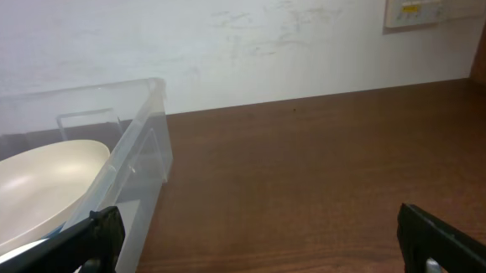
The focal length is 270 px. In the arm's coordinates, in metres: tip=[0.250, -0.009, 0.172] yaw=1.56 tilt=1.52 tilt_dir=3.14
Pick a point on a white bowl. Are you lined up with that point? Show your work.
White bowl: at (40, 180)
Spot straight below the gripper: below the picture
Offset right in the picture ≈ -0.317 m
Offset up in the picture ≈ 0.228 m
Picture right, in the arm's axes = (cos(yaw), sin(yaw)) = (cos(1.56), sin(1.56)) = (0.011, 1.000)
Picture up, in the arm's axes = (-sin(yaw), cos(yaw)) = (-1.000, 0.011)
Move = offset right · picture right + offset up · picture up = -0.317 · (0.011, 1.000) + 0.228 · (-1.000, 0.011) = (-0.231, -0.314) m
Goal = tip + move = (0.250, -0.009) + (-0.231, -0.314) = (0.019, -0.323) m
Length of the move = √((-0.231)² + (-0.314)²) = 0.390 m
Lined up (within 0.02 m)? 0.390 ≥ 0.02, so no
